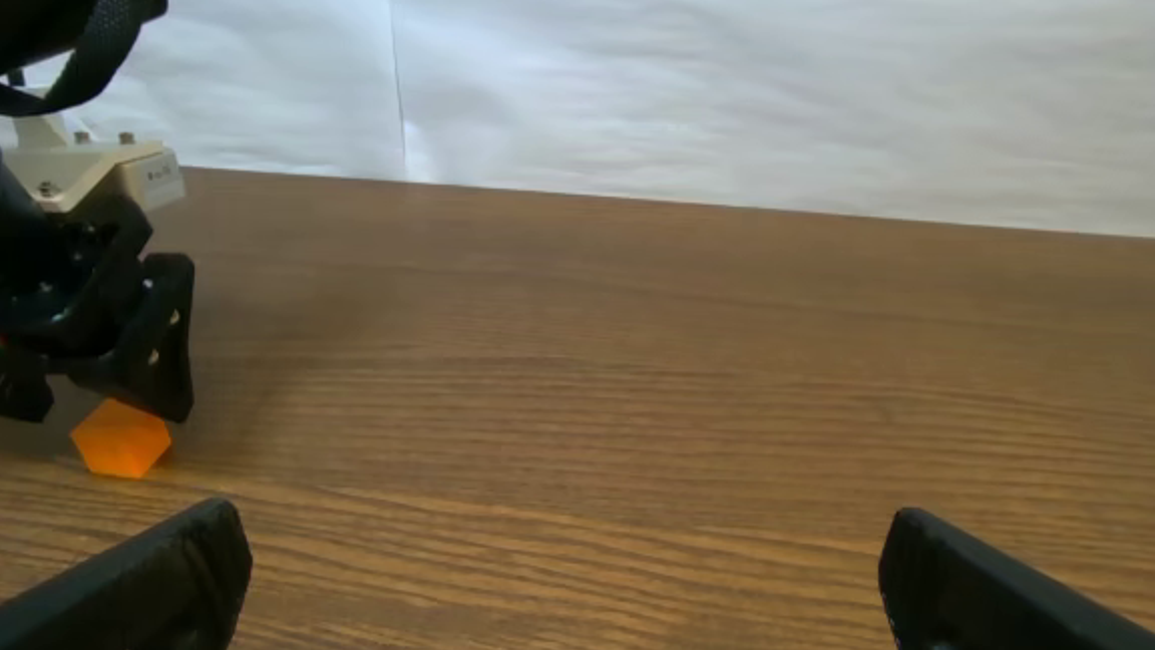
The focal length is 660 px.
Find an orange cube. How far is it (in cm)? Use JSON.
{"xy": [121, 438], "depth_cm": 31.0}
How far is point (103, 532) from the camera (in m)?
0.292
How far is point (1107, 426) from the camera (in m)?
0.376
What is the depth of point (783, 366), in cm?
41.3
